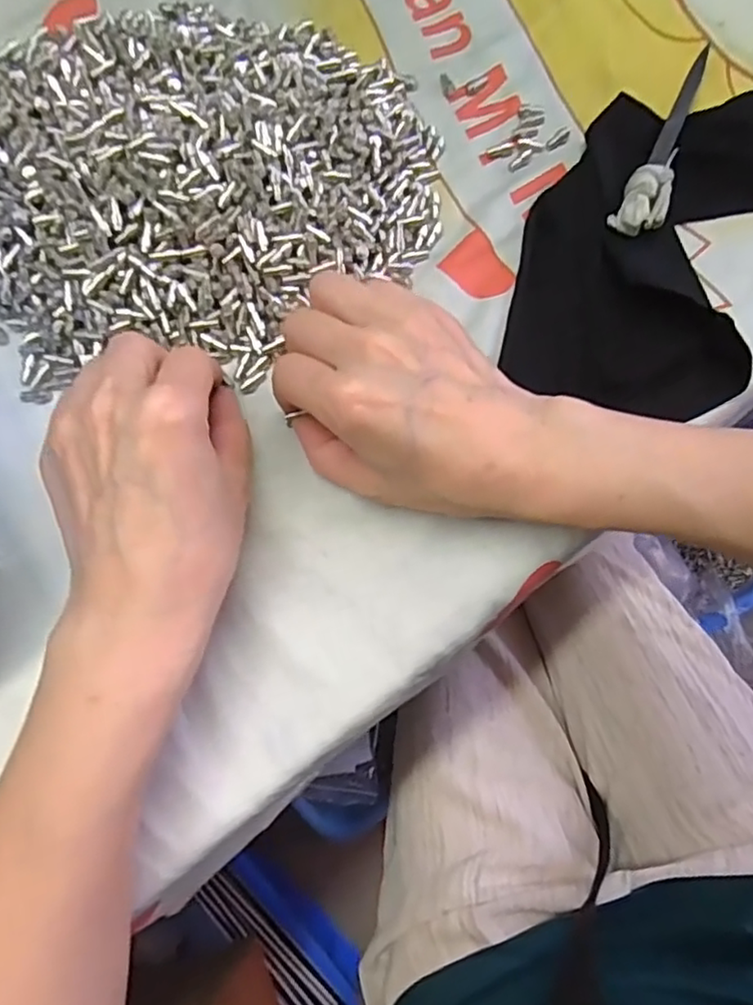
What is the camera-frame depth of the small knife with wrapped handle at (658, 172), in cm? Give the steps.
Opposite edges: (710, 46), (611, 228)
Physical size parallel to the image plane ≈ 9.9 cm
Apparent size = √((710 - 611)² + (228 - 46)²) = 207 px
Focal length ≈ 640 px
Depth = focal length · physical size / apparent size = 640 · 9.9 / 207 = 30.6 cm
